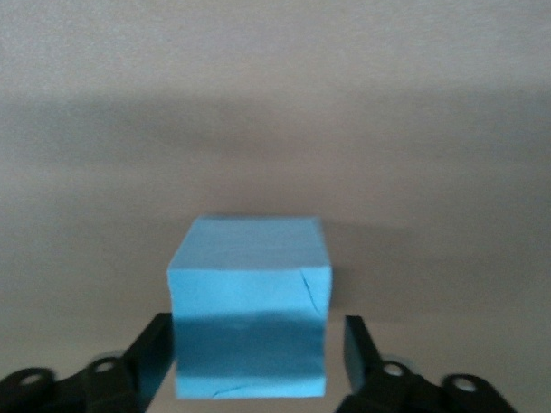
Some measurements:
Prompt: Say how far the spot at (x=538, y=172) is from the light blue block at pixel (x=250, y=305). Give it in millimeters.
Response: About 146 mm, straight-line.

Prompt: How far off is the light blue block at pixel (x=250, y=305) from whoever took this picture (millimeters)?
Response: Somewhere near 132 mm.

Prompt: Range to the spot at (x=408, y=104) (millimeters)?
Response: It's roughly 150 mm from the lens.

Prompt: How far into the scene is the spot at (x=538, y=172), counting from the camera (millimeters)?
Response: 161 mm from the camera.

